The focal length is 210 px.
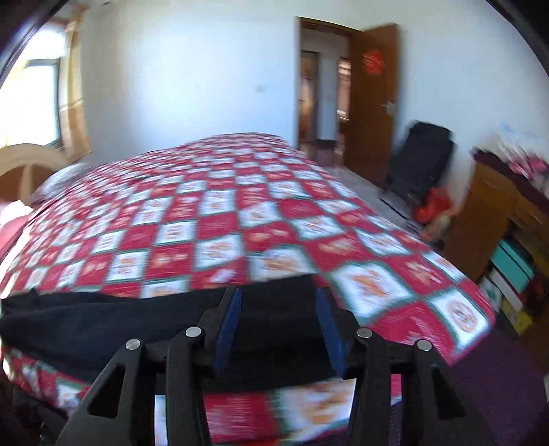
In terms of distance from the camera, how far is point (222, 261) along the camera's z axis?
1.120ft

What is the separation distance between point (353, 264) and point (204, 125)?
94.18 inches

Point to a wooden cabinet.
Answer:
[494, 220]

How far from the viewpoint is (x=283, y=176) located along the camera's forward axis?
0.679 metres

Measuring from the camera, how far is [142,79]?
4.892ft

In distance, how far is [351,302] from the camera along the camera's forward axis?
212 millimetres

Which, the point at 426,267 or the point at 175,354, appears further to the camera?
the point at 426,267

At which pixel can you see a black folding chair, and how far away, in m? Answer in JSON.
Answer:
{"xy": [422, 158], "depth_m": 1.452}

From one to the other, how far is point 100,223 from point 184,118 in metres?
2.004

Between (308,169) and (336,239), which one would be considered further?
(308,169)

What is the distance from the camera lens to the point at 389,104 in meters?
1.695

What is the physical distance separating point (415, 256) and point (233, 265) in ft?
0.976

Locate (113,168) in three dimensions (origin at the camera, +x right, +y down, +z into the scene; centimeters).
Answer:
(-107.9, -44.6, 103.4)

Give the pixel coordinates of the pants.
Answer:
[137,325]

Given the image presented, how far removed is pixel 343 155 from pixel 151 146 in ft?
8.608

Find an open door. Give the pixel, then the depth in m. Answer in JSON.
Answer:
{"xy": [370, 98], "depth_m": 1.924}

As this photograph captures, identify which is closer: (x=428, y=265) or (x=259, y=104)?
(x=428, y=265)

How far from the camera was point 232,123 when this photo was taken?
2.132m

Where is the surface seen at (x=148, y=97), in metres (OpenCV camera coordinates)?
(-1.436, -1.552, 1.655)

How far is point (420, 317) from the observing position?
0.582ft

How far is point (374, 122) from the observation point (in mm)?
2013
